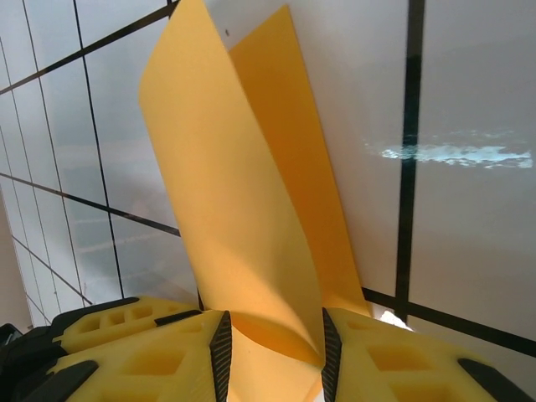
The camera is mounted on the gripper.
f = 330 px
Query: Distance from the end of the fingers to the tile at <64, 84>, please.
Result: It's 9.3 inches.
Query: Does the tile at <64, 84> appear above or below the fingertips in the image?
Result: In the image, the tile at <64, 84> is above the fingertips.
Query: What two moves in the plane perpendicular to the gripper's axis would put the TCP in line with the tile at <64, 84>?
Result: Move the gripper 5.8 inches to the left and 1.8 inches up.
